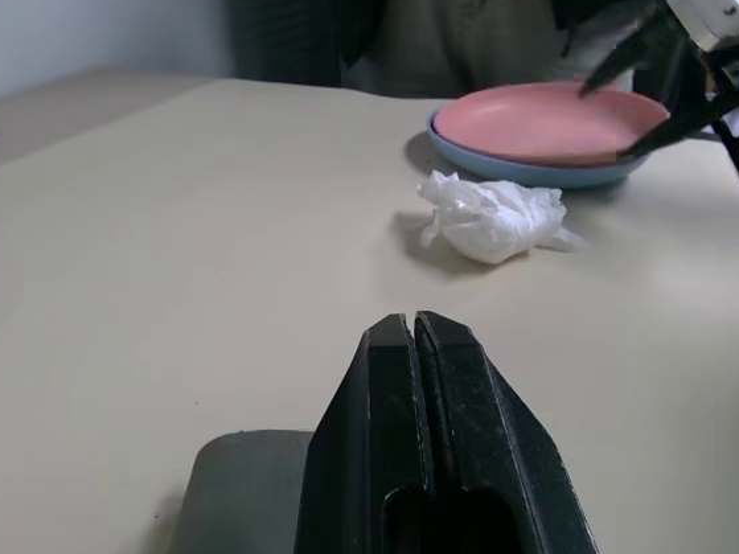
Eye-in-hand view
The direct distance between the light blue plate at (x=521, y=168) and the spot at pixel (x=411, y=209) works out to 9 centimetres.
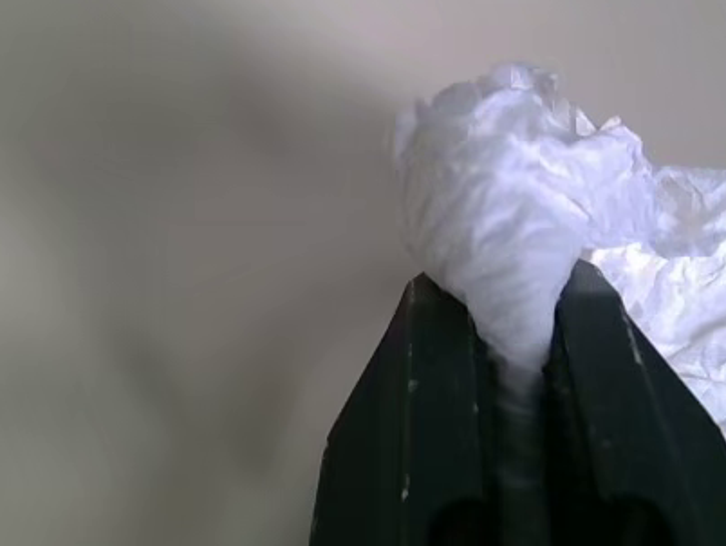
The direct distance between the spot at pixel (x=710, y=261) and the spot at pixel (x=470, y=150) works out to 5 centimetres.
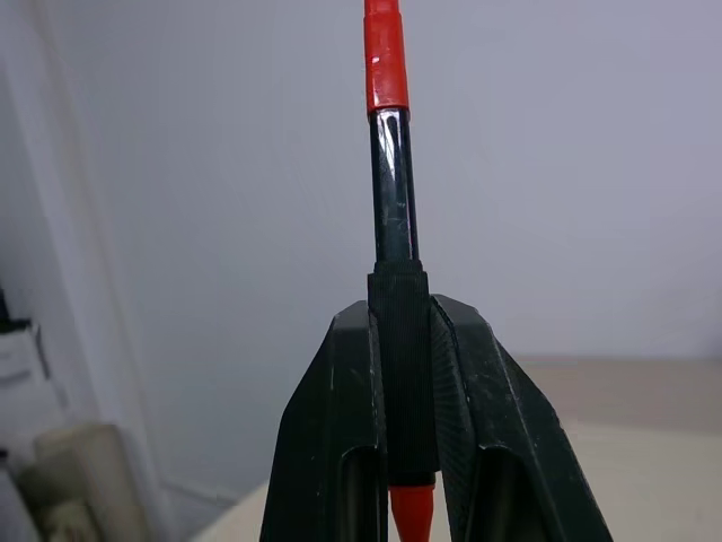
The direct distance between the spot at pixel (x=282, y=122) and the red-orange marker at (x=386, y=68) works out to 74 centimetres.
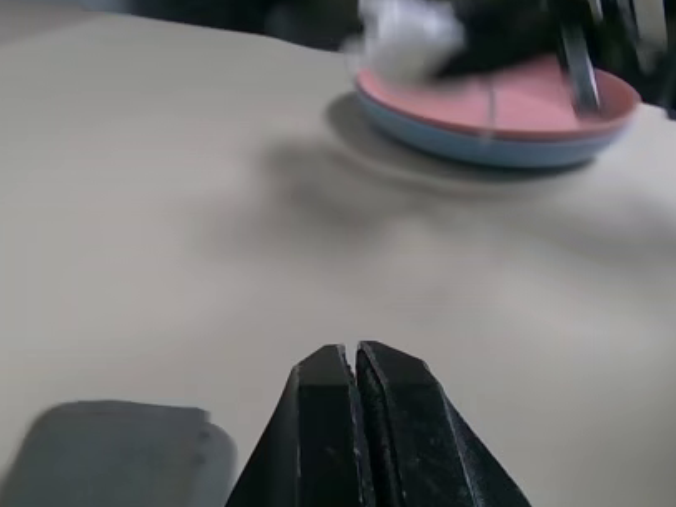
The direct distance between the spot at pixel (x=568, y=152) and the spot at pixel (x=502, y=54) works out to 15 centimetres.
